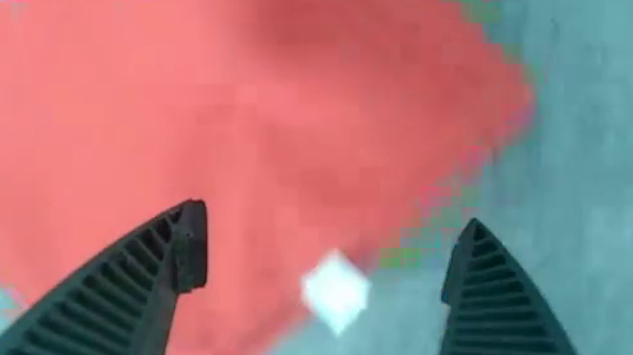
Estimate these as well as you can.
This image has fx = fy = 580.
Q: 9 mm wide hole, the small white tag pass or not
True or false?
A: False.
Q: Looking at this photo, what's the depth of the small white tag, in mm?
A: 203 mm.
Q: Distance of the red square from the lens, in mm?
A: 198 mm.
